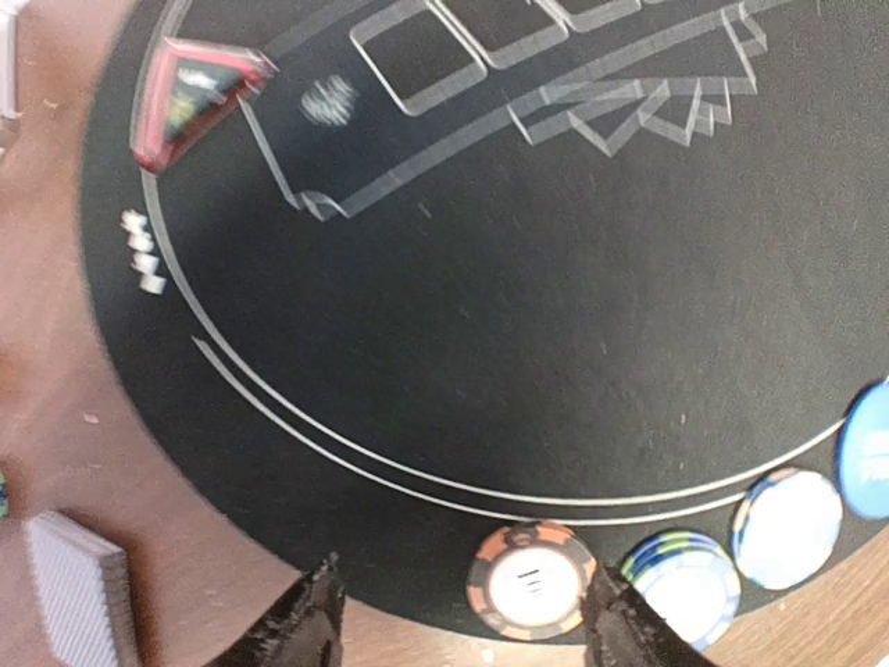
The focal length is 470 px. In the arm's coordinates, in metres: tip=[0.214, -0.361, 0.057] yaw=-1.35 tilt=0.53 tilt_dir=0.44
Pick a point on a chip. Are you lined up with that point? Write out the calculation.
Chip: at (532, 570)
Spot straight below the gripper: (479, 531)
Error right in the image ≈ 0.017 m
Error up in the image ≈ -0.010 m
Image right, in the arm's axes = (cos(yaw), sin(yaw)) = (cos(-1.35), sin(-1.35)) = (0.219, -0.976)
Image up, in the arm's axes = (-sin(yaw), cos(yaw)) = (0.976, 0.219)
Move = error right × image right + error up × image up = 0.017 × (0.219, -0.976) + (-0.010) × (0.976, 0.219) = (-0.006, -0.019) m
Goal = tip + move = (0.214, -0.361) + (-0.006, -0.019) = (0.208, -0.380) m
Length of the move = √((-0.006)² + (-0.019)²) = 0.01992 m
Lined up (within 0.02 m)? 0.01992 < 0.02, so yes
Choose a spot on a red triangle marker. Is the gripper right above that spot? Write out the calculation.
Red triangle marker: at (199, 79)
Spot straight below the gripper: (479, 531)
Error right in the image ≈ -0.117 m
Error up in the image ≈ 0.172 m
Image right, in the arm's axes = (cos(yaw), sin(yaw)) = (cos(-1.35), sin(-1.35)) = (0.219, -0.976)
Image up, in the arm's axes = (-sin(yaw), cos(yaw)) = (0.976, 0.219)
Move = error right × image right + error up × image up = -0.117 × (0.219, -0.976) + 0.172 × (0.976, 0.219) = (0.142, 0.152) m
Goal = tip + move = (0.214, -0.361) + (0.142, 0.152) = (0.356, -0.209) m
Length of the move = √(0.142² + 0.152²) = 0.208 m
Lined up (within 0.02 m)? 0.208 ≥ 0.02, so no
